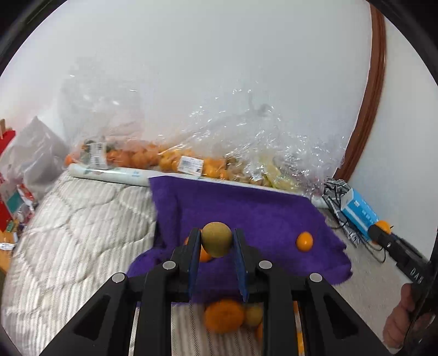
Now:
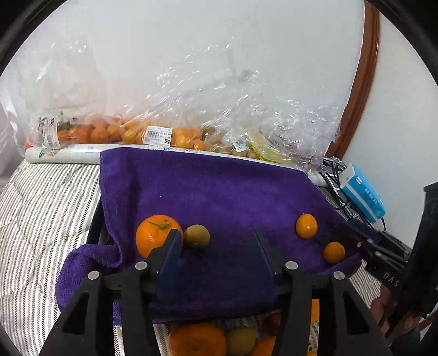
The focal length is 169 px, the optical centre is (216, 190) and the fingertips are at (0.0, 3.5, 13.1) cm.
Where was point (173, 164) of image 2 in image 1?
[206, 191]
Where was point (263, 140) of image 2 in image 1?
[275, 172]
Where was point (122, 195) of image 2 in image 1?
[170, 214]
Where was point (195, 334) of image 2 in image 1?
[224, 305]
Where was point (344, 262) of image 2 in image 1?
[333, 270]
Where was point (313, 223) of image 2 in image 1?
[309, 239]
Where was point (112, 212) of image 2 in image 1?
[164, 226]
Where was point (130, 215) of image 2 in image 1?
[176, 229]
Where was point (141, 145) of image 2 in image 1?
[179, 174]
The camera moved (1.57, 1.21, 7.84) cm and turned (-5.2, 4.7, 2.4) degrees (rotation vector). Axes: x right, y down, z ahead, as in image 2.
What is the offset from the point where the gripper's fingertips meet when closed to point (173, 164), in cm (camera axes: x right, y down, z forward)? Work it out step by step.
Match in image 1: (206, 191)
Lens distortion: small
Corrected for the turn = (206, 191) rotated by (5.2, -4.7, -2.4) degrees = (192, 176)
Shift in x = 192 − 173 = 19 px
Pixels from centre = 192 − 216 = -24 px
Depth = (focal length × move right − pixels from centre × move ahead) / shift = (169 × 1.57 − (-24) × 7.84) / 19 = (265.33 − (-188.16)) / 19 = 453.49 / 19 = 23.9 cm
Right of the camera ≈ -6.2 cm
Down from the camera ≈ -3.8 cm
Offset = (right, down, depth) − fingertips = (-6.2, -3.8, 23.9) − (0.0, 3.5, 13.1) = (-6.2, -7.3, 10.8) cm
Between the fingers? no
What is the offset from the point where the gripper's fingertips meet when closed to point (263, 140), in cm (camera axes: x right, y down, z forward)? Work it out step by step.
Match in image 1: (275, 172)
Lens distortion: too large to triangulate
Estimated depth ≈ 31.4 cm
Right of the camera ≈ 9.3 cm
Down from the camera ≈ -9.7 cm
Offset = (right, down, depth) − fingertips = (9.3, -9.7, 31.4) − (0.0, 3.5, 13.1) = (9.3, -13.2, 18.3) cm
Between the fingers? no
